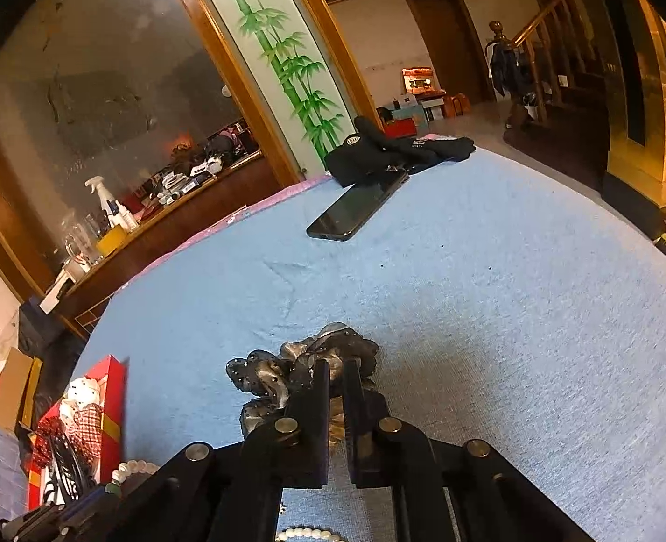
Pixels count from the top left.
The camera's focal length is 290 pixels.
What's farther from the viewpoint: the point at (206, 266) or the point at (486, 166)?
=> point at (206, 266)
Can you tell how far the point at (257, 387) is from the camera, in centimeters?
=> 14.1
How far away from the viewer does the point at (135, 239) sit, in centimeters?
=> 68.8
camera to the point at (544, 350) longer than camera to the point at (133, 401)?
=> nope
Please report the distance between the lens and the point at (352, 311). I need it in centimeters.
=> 24.3
